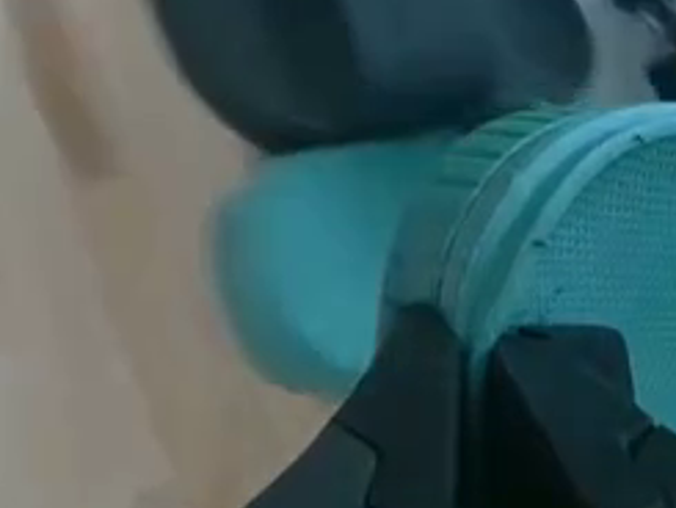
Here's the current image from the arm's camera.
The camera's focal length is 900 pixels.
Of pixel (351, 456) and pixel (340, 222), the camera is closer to pixel (351, 456).
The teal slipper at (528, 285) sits 109 millimeters from the camera.
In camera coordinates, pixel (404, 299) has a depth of 110 millimeters.
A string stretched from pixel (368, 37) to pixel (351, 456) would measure 262 millimeters.
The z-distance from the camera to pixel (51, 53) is 464 millimeters.
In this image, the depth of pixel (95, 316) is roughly 433 millimeters.
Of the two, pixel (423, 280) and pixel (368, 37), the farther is pixel (368, 37).
